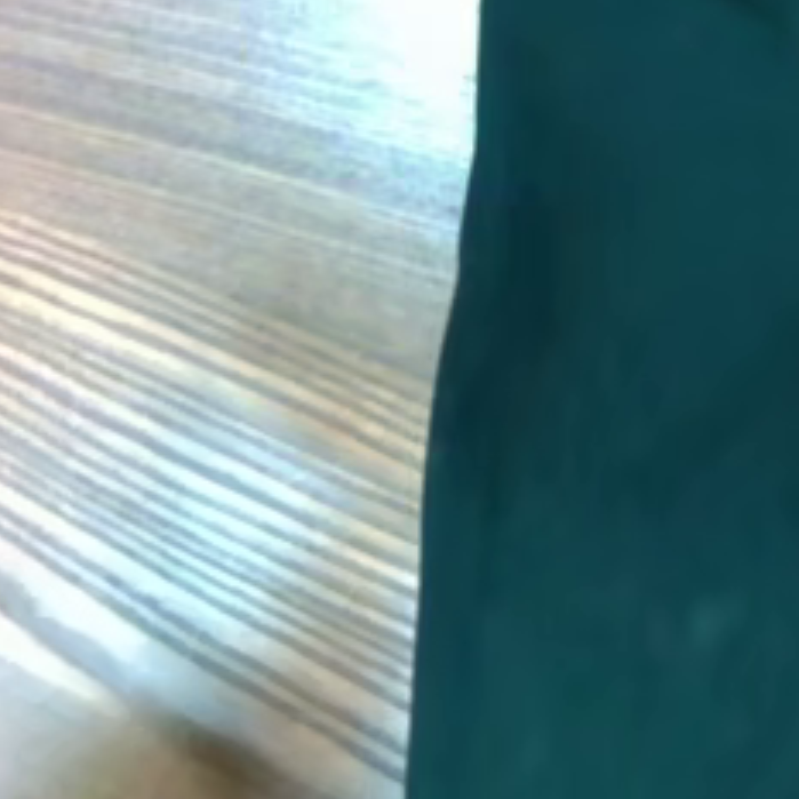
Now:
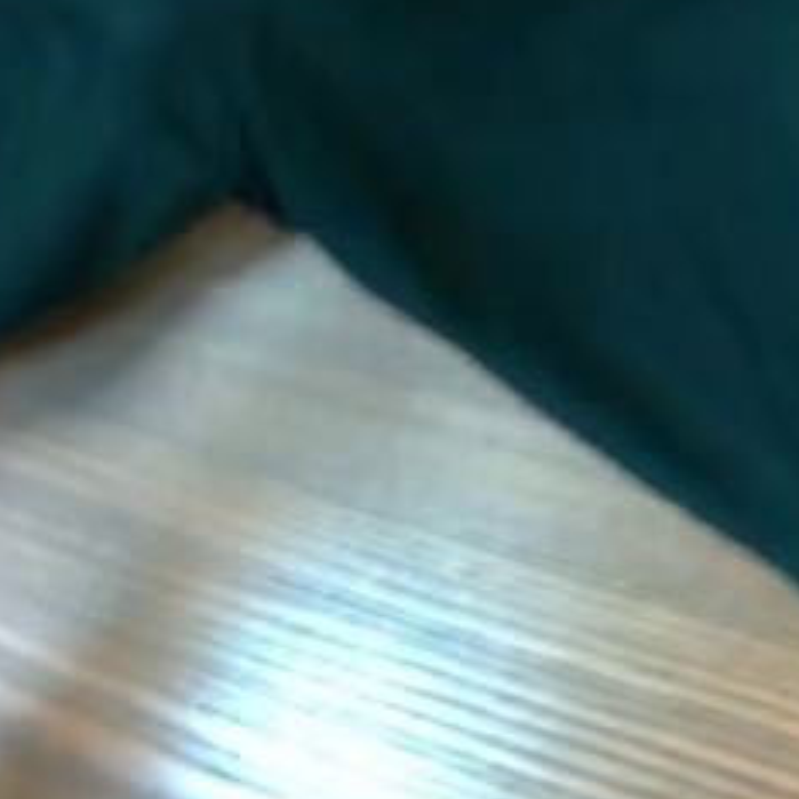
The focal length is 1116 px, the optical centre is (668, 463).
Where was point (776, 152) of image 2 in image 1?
out of view
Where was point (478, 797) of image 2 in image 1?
out of view
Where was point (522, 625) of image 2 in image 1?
out of view
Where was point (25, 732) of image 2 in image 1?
[175, 703]
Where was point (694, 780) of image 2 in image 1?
out of view
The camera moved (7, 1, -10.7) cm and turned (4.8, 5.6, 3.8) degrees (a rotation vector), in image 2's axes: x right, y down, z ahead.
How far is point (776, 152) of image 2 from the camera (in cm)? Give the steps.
Match in image 1: out of view, so can't triangulate
Depth by eye ≈ 31.7 cm
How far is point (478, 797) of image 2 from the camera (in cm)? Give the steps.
Match in image 1: out of view, so can't triangulate
Depth by eye ≈ 38.8 cm
